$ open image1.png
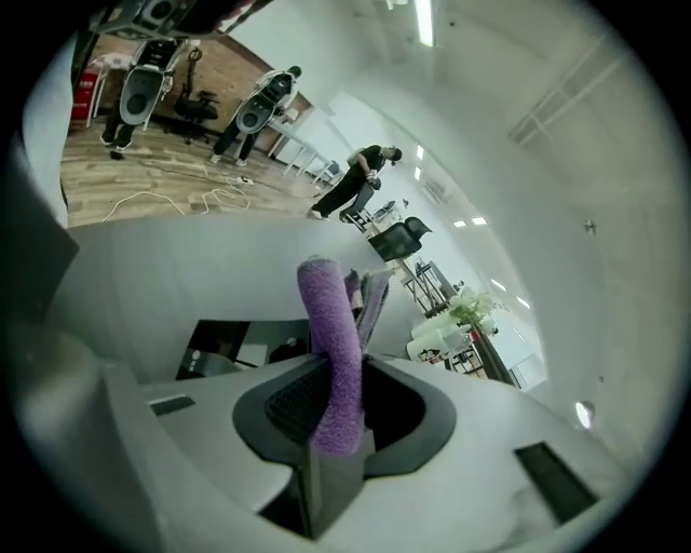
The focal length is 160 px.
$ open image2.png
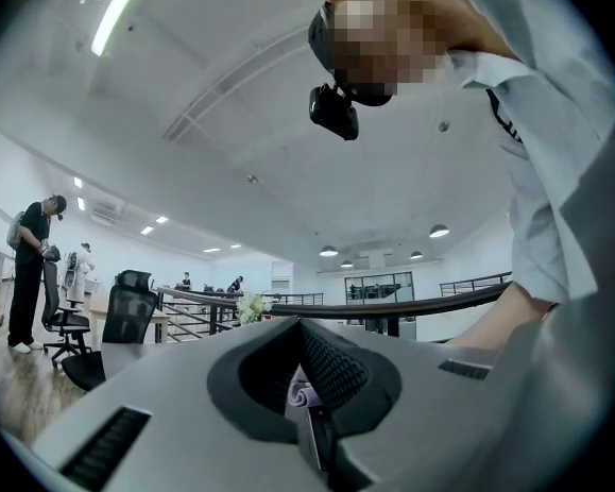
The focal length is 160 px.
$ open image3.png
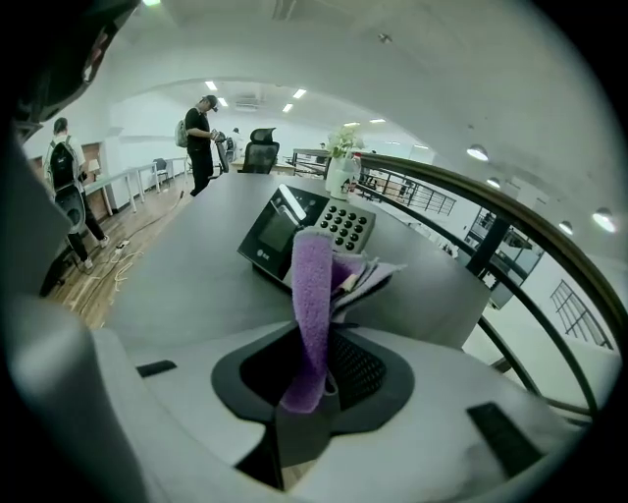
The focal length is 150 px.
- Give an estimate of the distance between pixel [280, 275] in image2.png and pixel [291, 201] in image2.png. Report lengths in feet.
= 8.9
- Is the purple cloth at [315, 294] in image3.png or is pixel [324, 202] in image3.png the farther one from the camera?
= pixel [324, 202] in image3.png
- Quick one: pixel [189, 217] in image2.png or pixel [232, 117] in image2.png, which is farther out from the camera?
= pixel [189, 217] in image2.png
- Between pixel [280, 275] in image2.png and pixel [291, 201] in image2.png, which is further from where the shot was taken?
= pixel [280, 275] in image2.png
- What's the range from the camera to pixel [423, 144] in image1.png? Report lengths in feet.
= 6.9
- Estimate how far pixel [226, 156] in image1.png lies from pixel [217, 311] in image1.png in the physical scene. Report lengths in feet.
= 10.6
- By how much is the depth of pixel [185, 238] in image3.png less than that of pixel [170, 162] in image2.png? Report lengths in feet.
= 5.7
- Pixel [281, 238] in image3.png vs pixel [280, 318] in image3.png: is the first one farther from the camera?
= yes
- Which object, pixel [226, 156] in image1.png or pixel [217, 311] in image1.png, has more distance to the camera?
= pixel [226, 156] in image1.png
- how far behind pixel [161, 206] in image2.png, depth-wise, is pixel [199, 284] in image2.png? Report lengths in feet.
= 12.0
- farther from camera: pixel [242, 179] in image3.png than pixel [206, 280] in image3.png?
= yes
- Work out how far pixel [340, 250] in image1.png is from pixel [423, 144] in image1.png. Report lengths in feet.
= 9.2
